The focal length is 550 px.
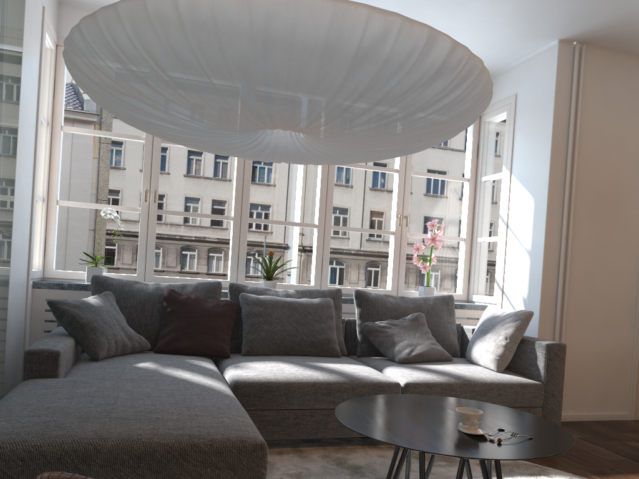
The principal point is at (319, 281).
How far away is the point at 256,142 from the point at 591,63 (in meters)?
3.19

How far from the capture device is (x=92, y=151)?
56.6 metres

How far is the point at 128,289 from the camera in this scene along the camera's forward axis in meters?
3.50

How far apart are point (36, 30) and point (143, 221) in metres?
1.39

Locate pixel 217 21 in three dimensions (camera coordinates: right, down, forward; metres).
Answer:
(-0.25, -0.62, 1.33)

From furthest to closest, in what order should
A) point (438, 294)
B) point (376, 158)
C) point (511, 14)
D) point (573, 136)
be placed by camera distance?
point (438, 294) → point (573, 136) → point (511, 14) → point (376, 158)

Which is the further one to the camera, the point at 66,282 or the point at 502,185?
the point at 502,185

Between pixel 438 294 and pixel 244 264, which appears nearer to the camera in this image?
pixel 244 264

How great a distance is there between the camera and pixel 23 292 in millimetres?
3364

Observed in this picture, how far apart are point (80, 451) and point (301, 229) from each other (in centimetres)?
5387

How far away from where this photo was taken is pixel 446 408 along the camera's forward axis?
2.23 meters

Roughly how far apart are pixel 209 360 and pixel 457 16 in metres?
2.81

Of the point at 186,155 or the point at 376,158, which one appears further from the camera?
the point at 186,155

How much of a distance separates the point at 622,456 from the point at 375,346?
1.62m

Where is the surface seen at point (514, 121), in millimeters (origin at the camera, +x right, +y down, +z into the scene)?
(1571, -1287, 4445)

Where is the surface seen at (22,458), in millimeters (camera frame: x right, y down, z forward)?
(-885, 529, 1646)

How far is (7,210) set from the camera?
2879 mm

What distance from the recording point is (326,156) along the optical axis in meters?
2.19

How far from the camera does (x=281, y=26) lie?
133 cm

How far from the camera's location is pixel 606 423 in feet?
13.6

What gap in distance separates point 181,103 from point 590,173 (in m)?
3.48

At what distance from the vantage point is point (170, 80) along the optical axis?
154 centimetres

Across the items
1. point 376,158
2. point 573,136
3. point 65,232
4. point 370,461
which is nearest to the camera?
point 376,158
